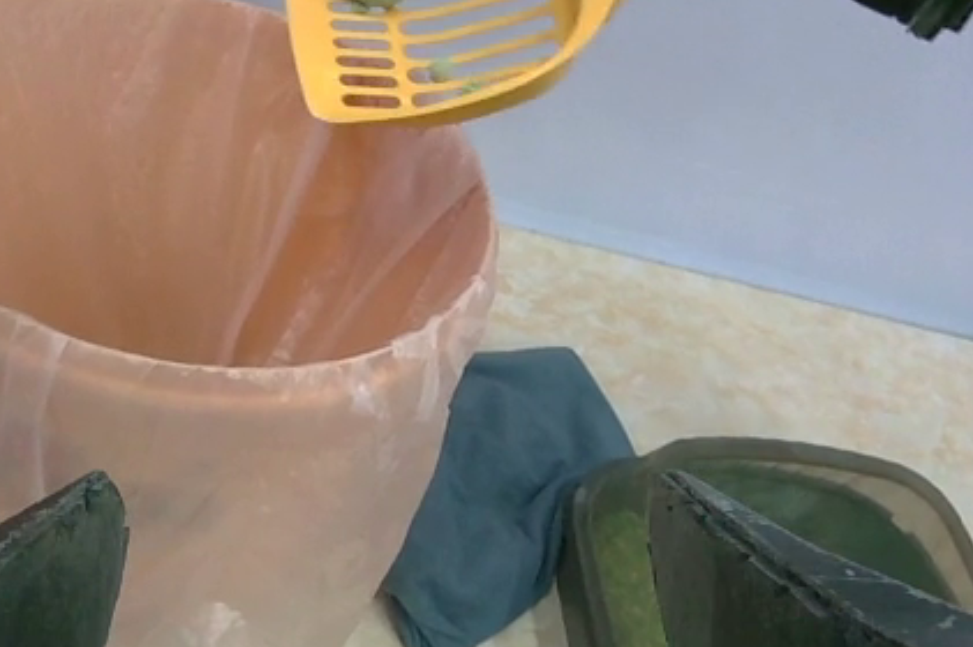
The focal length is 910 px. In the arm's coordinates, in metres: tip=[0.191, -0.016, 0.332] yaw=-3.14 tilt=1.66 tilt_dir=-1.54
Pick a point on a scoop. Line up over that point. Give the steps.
Scoop: at (511, 1)
Where the gripper would land: below the image
Error right in the image ~ 0.047 m
Error up in the image ~ 0.245 m
Image right, in the arm's axes = (cos(yaw), sin(yaw)) = (cos(-3.14), sin(-3.14)) = (-1.000, -0.002)
Image up, in the arm's axes = (-sin(yaw), cos(yaw)) = (0.002, -1.000)
Move = error right * image right + error up * image up = 0.047 * (-1.000, -0.002) + 0.245 * (0.002, -1.000) = (-0.047, -0.245) m
New position = tip + move = (0.191, -0.016) + (-0.047, -0.245) = (0.144, -0.261) m
Distance to move = sqrt((-0.047)**2 + (-0.245)**2) = 0.249 m
Lined up before moving (within 0.02 m)? 0.249 >= 0.02, so no
